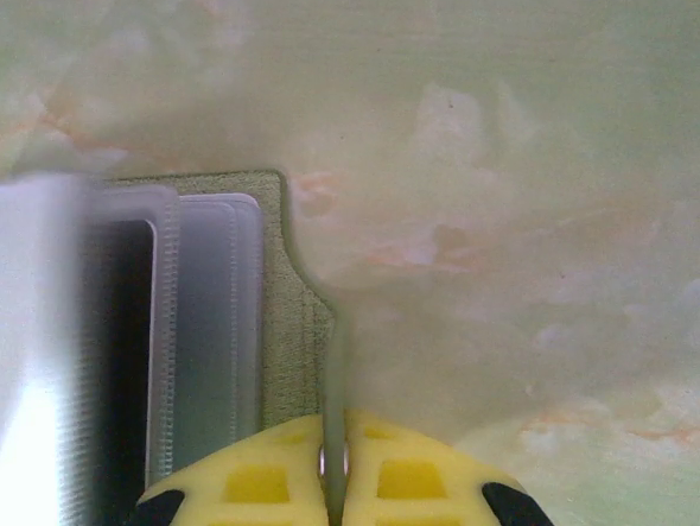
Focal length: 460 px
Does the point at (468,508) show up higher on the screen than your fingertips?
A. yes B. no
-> B.
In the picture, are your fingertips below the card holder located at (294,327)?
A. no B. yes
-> B.
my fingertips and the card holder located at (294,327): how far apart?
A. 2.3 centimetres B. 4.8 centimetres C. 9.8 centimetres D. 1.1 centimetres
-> A.
